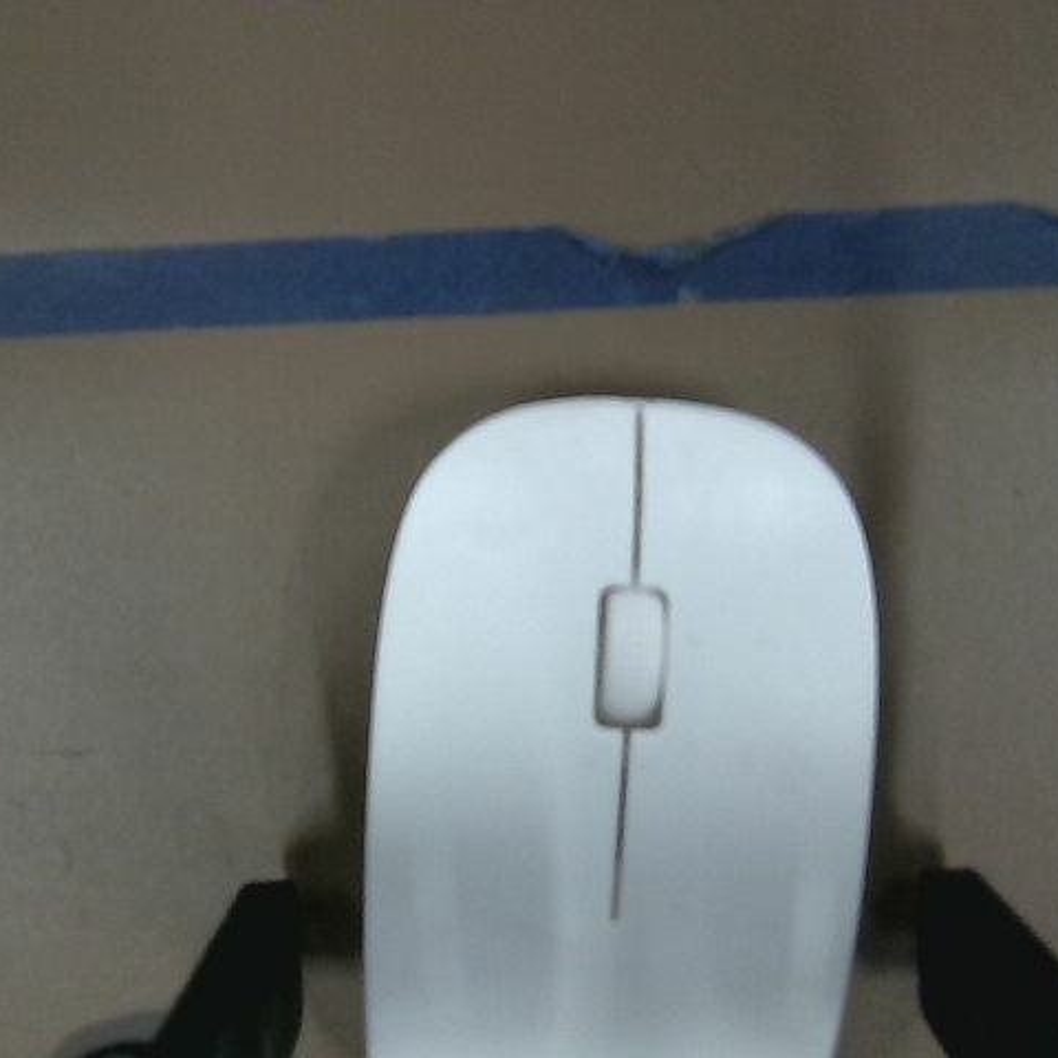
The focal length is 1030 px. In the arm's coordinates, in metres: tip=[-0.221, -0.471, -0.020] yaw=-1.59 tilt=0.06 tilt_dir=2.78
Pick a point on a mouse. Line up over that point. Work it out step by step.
Mouse: at (622, 730)
Spot straight below the gripper: (602, 898)
Error right in the image ≈ 0.001 m
Error up in the image ≈ 0.037 m
Image right, in the arm's axes = (cos(yaw), sin(yaw)) = (cos(-1.59), sin(-1.59)) = (-0.019, -1.000)
Image up, in the arm's axes = (-sin(yaw), cos(yaw)) = (1.000, -0.019)
Move = error right * image right + error up * image up = 0.001 * (-0.019, -1.000) + 0.037 * (1.000, -0.019) = (0.037, -0.002) m
Goal = tip + move = (-0.221, -0.471) + (0.037, -0.002) = (-0.184, -0.473) m
Length of the move = sqrt(0.037^2 + (-0.002)^2) = 0.037 m
Already lined up (within 0.02 m)? 0.037 >= 0.02, so no
